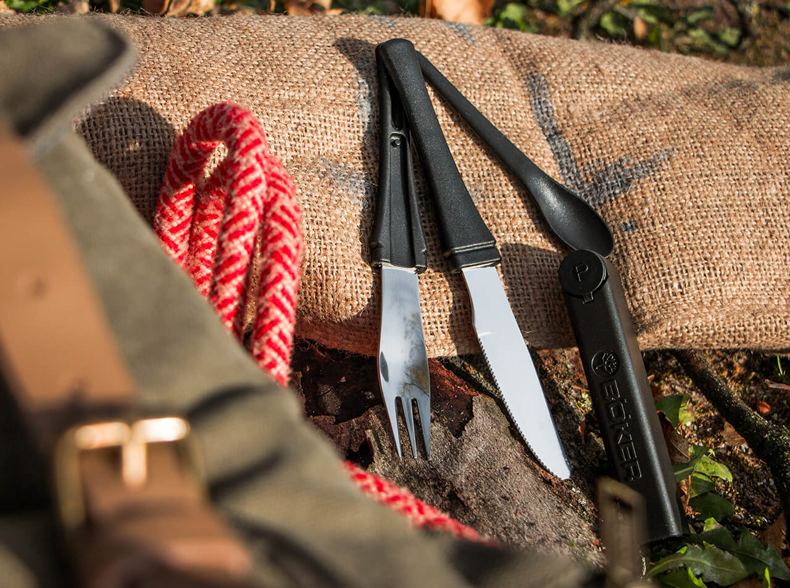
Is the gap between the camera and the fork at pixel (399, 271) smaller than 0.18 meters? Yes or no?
No

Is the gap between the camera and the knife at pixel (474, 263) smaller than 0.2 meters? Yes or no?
No

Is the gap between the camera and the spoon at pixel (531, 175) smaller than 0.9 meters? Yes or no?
Yes

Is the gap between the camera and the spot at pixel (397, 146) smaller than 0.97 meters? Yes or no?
Yes

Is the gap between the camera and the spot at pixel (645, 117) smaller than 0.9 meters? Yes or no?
Yes

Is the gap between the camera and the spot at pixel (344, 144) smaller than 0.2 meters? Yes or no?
No

